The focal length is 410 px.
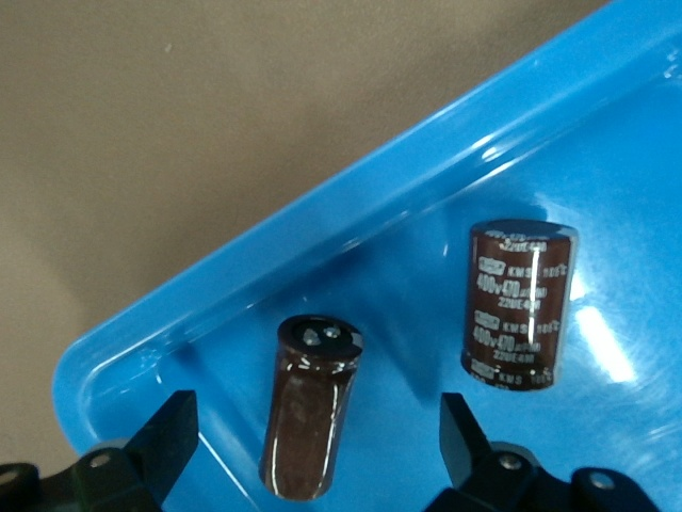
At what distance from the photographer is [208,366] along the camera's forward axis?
0.165 meters

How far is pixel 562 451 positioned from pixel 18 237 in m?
0.228

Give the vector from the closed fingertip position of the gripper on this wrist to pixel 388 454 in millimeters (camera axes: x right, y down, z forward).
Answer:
(28, 16, 1)

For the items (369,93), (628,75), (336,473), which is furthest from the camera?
(336,473)

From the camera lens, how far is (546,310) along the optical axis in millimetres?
112

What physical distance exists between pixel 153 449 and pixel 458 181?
4.72 inches

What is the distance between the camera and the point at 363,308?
0.147 m

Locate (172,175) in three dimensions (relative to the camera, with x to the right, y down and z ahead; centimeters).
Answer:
(-6.2, -3.0, 14.7)

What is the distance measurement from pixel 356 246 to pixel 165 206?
2.84 inches

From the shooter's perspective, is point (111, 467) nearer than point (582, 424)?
Yes

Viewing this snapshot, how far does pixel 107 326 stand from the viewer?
12.9cm

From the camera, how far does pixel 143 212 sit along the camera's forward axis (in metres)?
0.153

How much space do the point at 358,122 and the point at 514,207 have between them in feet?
0.184

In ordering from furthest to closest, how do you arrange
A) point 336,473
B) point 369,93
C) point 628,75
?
point 336,473
point 369,93
point 628,75

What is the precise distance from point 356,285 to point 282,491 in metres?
0.076

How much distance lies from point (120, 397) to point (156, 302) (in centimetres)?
5.7

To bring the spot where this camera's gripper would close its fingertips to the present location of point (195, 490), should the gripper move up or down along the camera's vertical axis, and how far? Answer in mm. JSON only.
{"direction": "down", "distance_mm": 33}

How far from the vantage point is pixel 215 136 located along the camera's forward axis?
0.141 meters

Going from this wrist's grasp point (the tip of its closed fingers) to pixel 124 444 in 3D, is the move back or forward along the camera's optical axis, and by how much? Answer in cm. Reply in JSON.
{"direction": "back", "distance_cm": 1.9}

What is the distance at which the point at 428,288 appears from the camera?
5.56 inches

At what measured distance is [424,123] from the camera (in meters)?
0.098

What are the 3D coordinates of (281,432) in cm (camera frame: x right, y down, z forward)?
(-2.1, 5.6, 13.5)

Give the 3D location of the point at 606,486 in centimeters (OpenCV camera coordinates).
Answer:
(6.0, 5.1, 9.3)

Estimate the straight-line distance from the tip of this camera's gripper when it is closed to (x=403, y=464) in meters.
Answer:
0.039

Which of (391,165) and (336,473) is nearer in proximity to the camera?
(391,165)

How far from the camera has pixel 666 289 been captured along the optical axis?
13.0cm
